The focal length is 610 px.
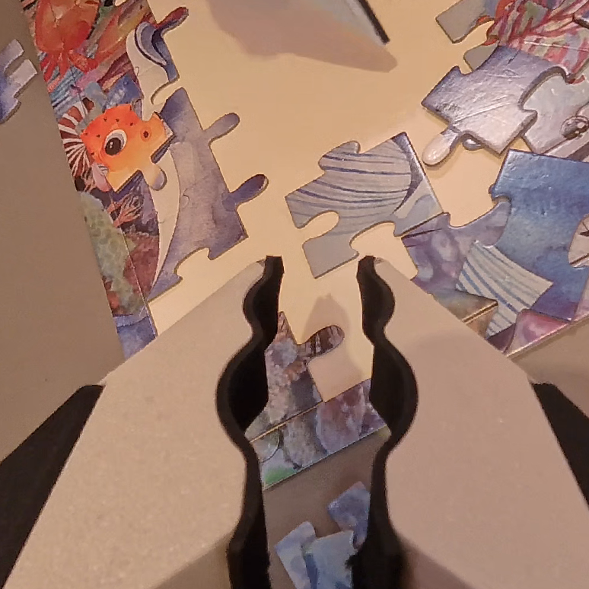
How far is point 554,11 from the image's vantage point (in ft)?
0.657

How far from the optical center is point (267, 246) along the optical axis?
0.219 metres

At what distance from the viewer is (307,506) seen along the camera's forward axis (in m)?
0.182

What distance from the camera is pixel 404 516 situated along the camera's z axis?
0.236ft

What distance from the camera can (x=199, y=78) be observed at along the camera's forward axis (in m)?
0.260

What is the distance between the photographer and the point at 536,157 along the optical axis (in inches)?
7.36

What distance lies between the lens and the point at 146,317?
0.761ft

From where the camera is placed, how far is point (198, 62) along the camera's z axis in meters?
0.263

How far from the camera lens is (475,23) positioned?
212 mm
